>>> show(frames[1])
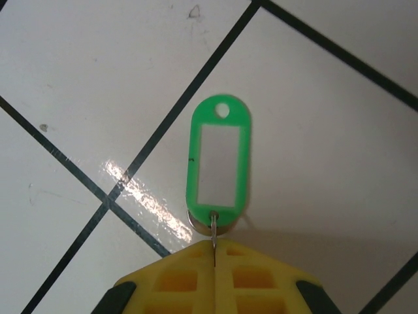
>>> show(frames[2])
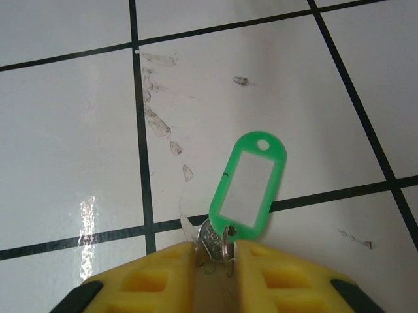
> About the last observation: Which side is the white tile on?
left
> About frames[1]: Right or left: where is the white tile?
left
